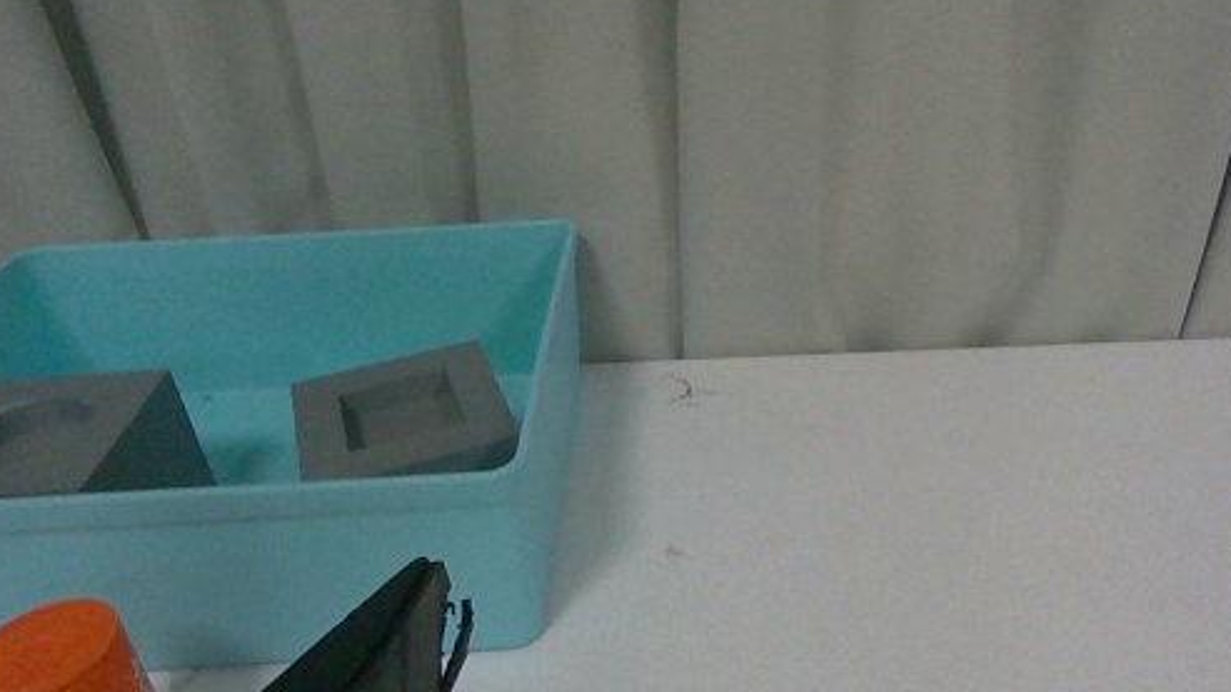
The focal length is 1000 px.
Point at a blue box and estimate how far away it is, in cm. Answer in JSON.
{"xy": [233, 570], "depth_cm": 39.0}
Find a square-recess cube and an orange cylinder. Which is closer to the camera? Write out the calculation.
Square-recess cube: at (425, 413), depth ≈ 46.0 cm
Orange cylinder: at (56, 683), depth ≈ 31.7 cm
Compare the depths: 31.7 < 46.0
Closer: orange cylinder
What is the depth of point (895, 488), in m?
0.520
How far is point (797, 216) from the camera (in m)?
0.569
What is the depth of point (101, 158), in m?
0.555
